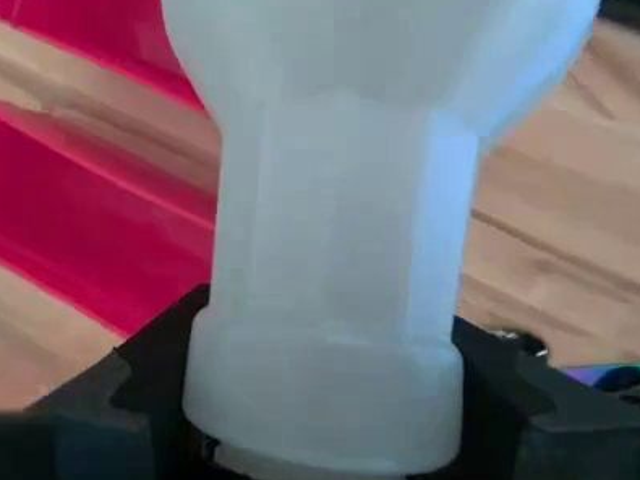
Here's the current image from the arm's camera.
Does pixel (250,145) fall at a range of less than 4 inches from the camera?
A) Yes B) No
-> A
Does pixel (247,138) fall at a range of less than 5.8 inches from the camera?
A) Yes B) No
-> A
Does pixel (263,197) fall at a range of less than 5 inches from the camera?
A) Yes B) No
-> A
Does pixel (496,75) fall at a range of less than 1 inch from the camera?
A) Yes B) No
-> B
